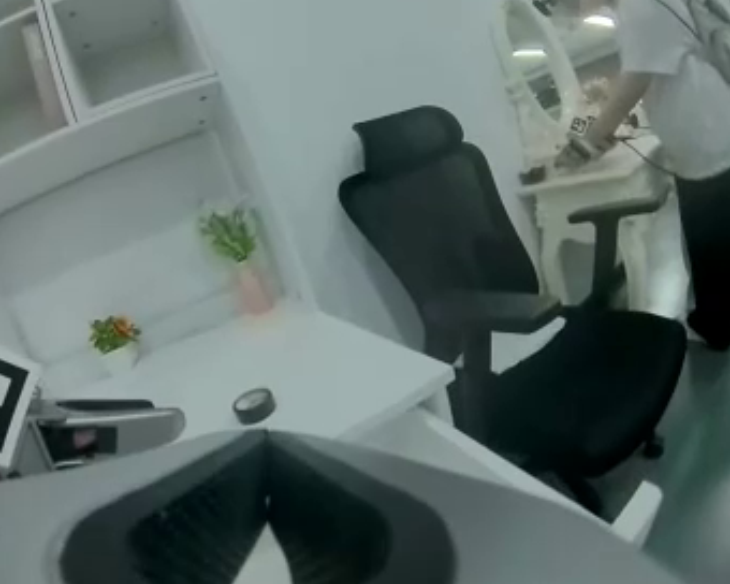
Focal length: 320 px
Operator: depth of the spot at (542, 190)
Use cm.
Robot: about 122.9 cm
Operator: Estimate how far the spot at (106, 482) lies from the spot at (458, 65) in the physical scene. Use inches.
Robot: about 57.8 in
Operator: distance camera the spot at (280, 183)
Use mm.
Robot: about 813 mm
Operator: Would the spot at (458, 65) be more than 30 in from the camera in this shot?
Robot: yes
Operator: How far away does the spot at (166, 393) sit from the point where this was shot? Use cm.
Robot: about 45.4 cm
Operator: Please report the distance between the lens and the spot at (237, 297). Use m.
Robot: about 0.773 m
